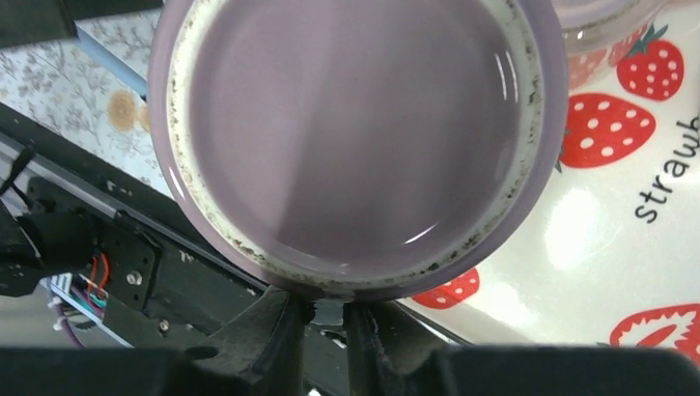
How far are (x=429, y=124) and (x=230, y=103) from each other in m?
0.04

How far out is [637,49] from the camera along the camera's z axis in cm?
27.2

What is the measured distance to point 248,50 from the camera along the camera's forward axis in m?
0.09

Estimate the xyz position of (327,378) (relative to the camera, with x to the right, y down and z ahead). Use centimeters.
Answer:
(-1.9, 14.8, 36.0)

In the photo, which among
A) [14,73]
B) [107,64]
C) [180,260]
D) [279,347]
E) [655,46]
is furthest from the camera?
[14,73]

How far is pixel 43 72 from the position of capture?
471 millimetres

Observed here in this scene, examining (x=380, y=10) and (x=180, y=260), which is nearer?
(x=380, y=10)

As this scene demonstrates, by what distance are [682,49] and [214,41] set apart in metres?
0.28

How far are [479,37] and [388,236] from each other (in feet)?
0.14

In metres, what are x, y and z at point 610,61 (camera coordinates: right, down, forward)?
(0.139, -0.073, 0.249)

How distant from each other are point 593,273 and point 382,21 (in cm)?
25.9

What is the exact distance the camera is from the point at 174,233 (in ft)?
1.38

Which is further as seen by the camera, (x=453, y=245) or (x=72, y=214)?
(x=72, y=214)

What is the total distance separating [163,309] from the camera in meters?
0.42

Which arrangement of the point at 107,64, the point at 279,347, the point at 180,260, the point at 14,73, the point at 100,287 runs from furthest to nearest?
the point at 14,73 → the point at 100,287 → the point at 180,260 → the point at 107,64 → the point at 279,347

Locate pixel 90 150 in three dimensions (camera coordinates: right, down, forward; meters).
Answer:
(-0.268, -0.049, 0.450)

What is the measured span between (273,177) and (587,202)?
0.822 ft

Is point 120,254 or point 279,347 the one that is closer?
point 279,347

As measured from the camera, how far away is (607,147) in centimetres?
27.9

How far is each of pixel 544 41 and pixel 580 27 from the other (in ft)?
0.38

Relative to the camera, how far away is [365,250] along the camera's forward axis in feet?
0.32

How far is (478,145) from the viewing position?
9.0 centimetres

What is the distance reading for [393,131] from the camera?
0.298 feet
